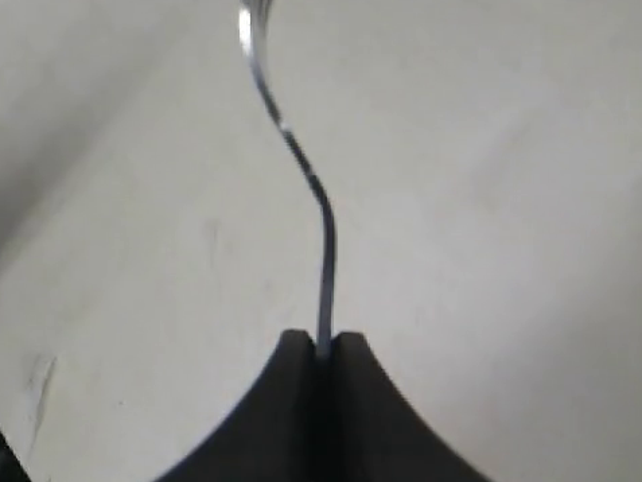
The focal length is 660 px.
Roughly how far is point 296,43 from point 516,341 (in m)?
0.16

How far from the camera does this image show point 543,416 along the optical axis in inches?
10.32

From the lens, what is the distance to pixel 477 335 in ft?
0.89

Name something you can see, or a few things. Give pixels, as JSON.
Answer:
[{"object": "steel fork", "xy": [327, 275]}]

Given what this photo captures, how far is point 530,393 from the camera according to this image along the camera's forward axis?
0.26 metres

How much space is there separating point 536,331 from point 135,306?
7.42 inches

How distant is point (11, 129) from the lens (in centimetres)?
36.3

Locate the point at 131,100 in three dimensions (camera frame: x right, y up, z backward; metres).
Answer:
(-0.097, 0.072, -0.334)

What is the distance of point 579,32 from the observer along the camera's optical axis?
0.853 ft

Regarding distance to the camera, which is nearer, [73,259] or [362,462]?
[362,462]

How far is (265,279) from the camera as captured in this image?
12.00 inches

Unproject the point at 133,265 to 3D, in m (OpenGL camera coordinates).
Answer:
(-0.094, -0.012, -0.331)

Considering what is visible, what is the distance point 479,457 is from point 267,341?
102mm

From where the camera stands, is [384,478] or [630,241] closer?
[384,478]

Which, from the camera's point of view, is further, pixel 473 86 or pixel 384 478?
pixel 473 86

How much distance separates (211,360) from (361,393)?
0.23 meters

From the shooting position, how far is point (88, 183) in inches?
13.51

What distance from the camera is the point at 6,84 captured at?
1.200 ft
